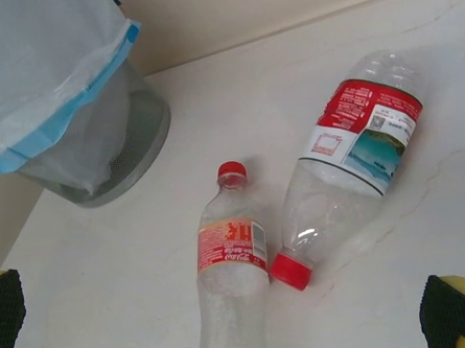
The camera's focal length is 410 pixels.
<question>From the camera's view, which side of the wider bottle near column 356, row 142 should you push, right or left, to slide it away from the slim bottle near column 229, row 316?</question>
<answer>left</answer>
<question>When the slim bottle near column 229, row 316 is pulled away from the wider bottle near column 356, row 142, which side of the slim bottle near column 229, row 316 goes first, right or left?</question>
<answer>left</answer>
